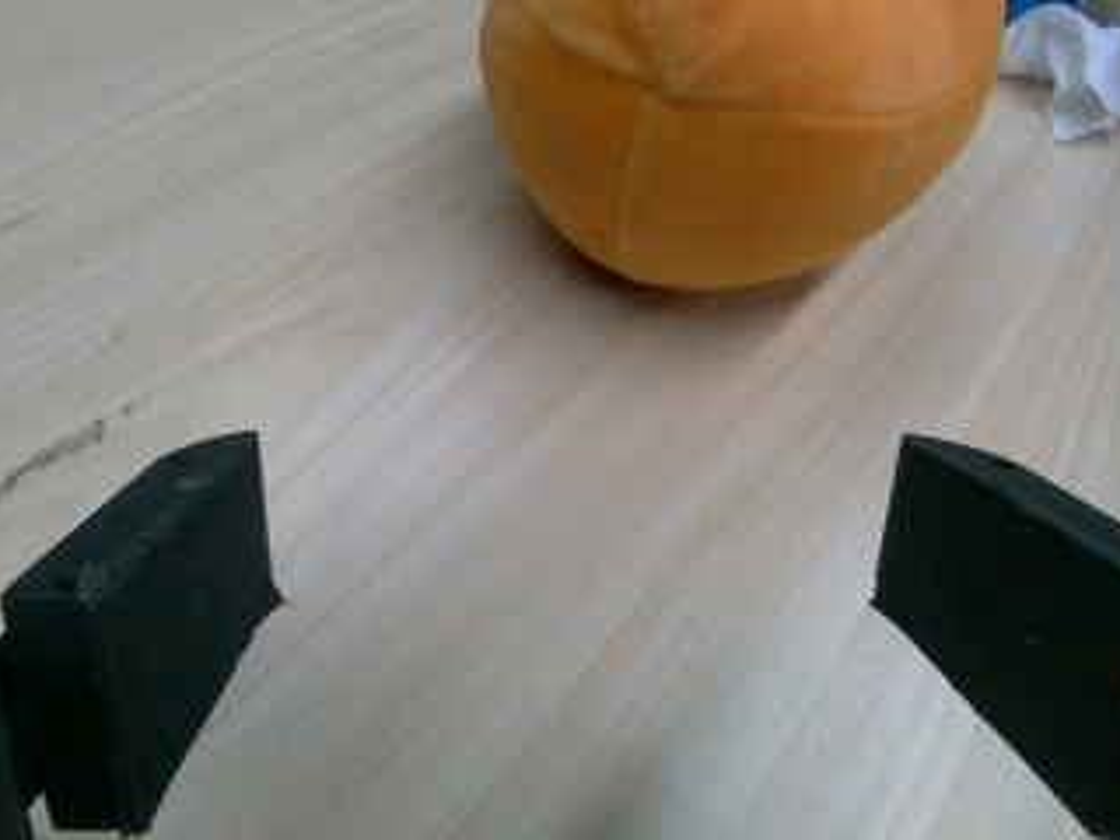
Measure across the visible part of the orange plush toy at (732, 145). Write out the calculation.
Actual size: about 10.4 cm
Opposite edges: (505, 145), (964, 145)
Apparent size = 964 - 505 = 459 px
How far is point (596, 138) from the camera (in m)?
0.162
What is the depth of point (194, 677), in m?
0.077
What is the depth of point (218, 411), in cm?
18.3
